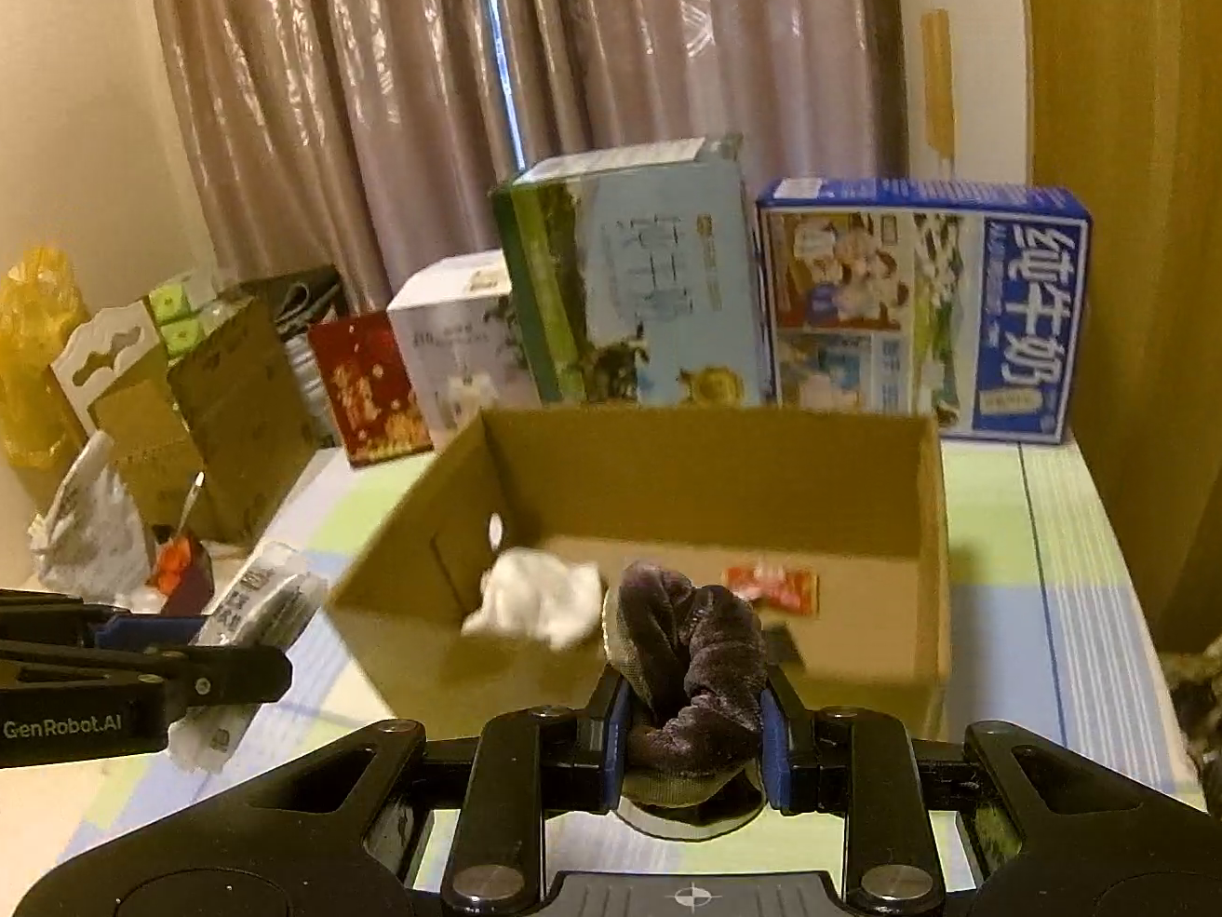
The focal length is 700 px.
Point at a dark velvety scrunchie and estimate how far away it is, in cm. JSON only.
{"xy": [685, 645], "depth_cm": 13.5}
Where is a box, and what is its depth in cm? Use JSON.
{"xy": [913, 297], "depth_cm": 55.1}
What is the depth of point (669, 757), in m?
0.115
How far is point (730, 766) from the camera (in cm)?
11.8
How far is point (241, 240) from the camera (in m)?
1.584
